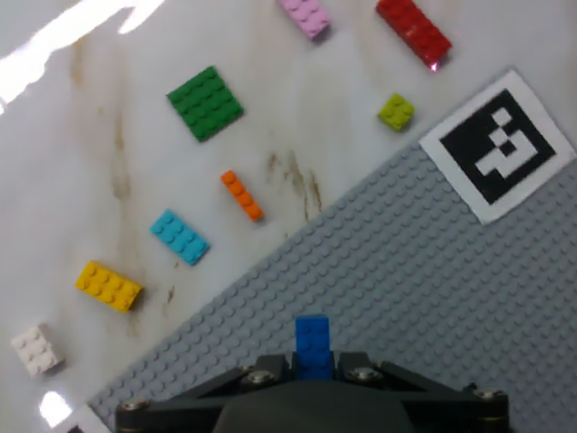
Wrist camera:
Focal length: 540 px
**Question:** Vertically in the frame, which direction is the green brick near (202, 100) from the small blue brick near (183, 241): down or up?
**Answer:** up

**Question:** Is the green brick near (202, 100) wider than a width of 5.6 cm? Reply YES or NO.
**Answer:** NO

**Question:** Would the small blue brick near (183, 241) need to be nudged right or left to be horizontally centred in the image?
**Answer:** right

